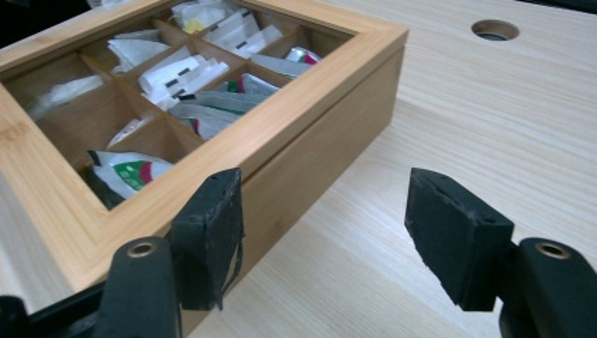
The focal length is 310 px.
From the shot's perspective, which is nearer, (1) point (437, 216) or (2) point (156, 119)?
(1) point (437, 216)

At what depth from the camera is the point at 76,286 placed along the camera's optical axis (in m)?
0.103

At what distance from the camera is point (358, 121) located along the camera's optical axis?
0.218 m

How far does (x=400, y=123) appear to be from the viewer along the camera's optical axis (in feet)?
0.891

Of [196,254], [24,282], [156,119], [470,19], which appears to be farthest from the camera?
[470,19]

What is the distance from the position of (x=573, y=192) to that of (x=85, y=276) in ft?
0.952

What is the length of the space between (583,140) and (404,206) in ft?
0.525

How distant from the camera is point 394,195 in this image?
8.89 inches

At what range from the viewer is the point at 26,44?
0.792 feet

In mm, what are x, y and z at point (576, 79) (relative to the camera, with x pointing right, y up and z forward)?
(263, 84, 287)

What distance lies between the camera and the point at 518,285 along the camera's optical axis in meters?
0.064

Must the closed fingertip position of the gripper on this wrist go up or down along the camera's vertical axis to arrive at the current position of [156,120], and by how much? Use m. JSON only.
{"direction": "up", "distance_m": 0.036}

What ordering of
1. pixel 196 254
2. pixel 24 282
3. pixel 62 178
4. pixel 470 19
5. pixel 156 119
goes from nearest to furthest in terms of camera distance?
1. pixel 196 254
2. pixel 62 178
3. pixel 156 119
4. pixel 24 282
5. pixel 470 19

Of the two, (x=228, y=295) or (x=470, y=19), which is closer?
(x=228, y=295)

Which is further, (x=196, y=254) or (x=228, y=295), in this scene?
(x=228, y=295)

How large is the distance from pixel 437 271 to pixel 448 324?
0.370ft

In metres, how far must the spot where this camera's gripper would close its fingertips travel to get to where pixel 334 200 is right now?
0.118

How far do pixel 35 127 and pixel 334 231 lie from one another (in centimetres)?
18.6

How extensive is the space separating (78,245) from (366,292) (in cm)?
15.0

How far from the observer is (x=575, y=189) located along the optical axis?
21.5 centimetres

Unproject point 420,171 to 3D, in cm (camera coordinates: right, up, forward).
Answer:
(3.8, -0.1, 9.6)

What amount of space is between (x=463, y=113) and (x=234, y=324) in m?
0.251

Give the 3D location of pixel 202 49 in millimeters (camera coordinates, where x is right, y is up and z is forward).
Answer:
(-78, 97, 250)

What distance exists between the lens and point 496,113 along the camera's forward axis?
268 mm

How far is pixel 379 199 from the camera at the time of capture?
22.5 centimetres

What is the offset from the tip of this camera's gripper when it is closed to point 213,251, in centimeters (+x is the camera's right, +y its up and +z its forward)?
(-2.9, -1.3, -4.1)

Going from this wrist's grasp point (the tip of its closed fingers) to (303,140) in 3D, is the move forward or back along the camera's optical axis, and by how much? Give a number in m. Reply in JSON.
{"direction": "forward", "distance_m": 0.059}
